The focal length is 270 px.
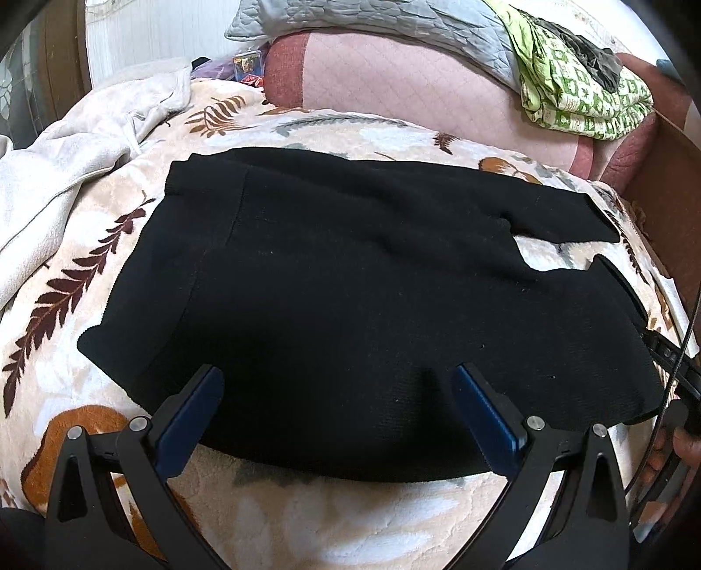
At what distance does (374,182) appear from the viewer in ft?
0.64

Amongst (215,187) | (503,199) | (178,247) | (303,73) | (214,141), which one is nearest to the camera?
(178,247)

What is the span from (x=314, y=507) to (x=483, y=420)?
0.254 ft

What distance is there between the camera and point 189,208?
0.16 m

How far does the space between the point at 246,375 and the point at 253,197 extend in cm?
12.2

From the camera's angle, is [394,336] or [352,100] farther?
[352,100]

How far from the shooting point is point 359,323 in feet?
0.43

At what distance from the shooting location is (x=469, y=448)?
9.7 cm

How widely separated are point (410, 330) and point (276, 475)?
9.5 cm

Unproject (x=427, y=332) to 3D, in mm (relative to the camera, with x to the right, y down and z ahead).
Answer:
(46, 23, 132)

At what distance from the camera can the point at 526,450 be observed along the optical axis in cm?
5.2

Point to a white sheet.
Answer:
(79, 158)

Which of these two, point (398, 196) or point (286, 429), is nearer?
point (286, 429)

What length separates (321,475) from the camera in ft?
0.31

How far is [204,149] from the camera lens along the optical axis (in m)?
0.27

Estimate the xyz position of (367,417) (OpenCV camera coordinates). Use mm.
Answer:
(13, 56, 106)

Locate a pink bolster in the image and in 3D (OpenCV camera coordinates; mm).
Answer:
(416,88), at (148, -369, 387)

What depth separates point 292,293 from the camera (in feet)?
0.45

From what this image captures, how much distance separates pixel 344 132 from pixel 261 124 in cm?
12.6
